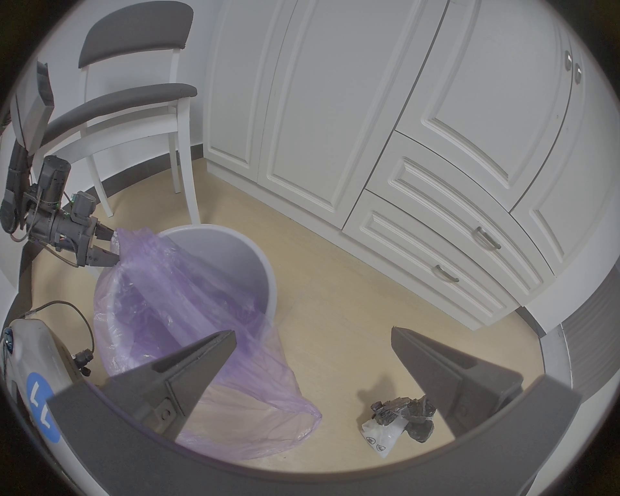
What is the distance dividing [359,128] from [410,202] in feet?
0.81

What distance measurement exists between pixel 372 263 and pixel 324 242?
20.5 centimetres

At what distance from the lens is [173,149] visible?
0.48 m

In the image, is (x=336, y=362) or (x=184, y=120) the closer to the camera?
(x=184, y=120)

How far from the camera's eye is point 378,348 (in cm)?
42.2

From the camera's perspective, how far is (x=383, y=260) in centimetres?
59.2

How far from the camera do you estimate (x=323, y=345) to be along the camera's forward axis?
1.300 feet

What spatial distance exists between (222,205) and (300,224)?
34.5 centimetres

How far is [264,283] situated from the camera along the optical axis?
8.94 inches

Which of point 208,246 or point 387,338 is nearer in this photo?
point 208,246

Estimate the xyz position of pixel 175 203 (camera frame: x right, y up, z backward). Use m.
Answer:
(-0.569, 0.191, -0.577)

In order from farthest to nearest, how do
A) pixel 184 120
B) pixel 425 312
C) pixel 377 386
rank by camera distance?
pixel 425 312
pixel 377 386
pixel 184 120

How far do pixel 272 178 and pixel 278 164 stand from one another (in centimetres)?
6.9

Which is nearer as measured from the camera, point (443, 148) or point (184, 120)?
point (184, 120)

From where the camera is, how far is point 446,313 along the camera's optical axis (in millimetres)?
567

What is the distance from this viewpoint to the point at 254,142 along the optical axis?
1.807 feet

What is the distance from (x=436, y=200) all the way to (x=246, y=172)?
0.70 m

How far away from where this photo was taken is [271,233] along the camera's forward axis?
615mm

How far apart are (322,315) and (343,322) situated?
0.221 feet

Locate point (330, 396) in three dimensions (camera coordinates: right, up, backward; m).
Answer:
(0.048, -0.346, -0.311)

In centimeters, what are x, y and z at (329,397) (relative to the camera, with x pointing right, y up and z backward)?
(4.7, -34.8, -30.8)

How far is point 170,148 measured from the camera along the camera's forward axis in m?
0.47

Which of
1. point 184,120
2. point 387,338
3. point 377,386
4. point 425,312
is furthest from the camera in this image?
point 425,312
